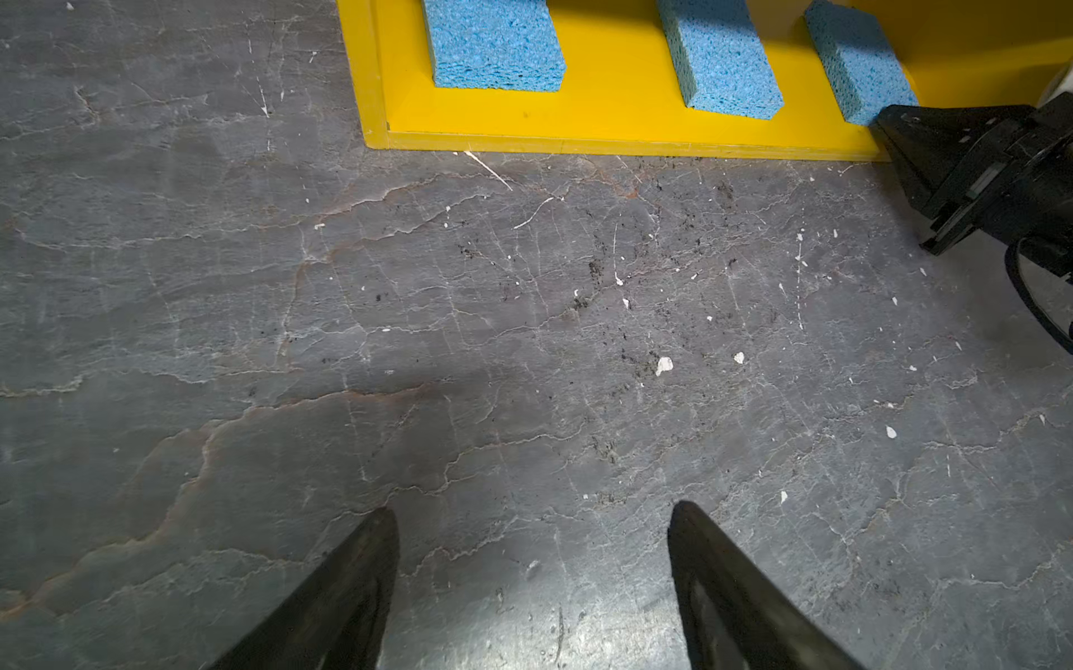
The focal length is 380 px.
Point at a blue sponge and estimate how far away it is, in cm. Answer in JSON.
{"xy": [493, 43], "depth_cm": 21.1}
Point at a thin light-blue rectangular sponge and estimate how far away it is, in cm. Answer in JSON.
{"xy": [724, 73], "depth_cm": 26.1}
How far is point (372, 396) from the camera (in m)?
0.165
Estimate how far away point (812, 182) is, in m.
0.293
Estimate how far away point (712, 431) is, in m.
0.202
